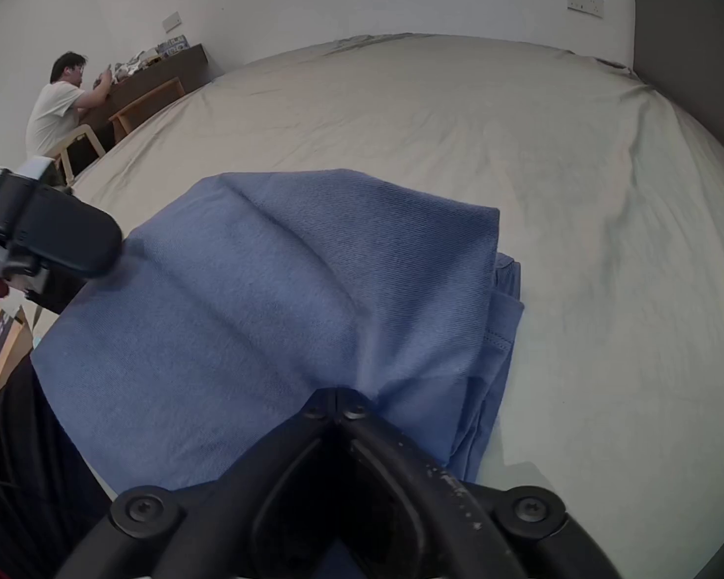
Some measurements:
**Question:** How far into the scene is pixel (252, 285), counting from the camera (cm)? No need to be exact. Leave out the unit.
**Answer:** 12

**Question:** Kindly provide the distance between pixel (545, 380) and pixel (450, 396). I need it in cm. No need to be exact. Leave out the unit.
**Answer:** 5

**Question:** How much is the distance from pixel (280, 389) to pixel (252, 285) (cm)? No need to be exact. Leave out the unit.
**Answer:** 5

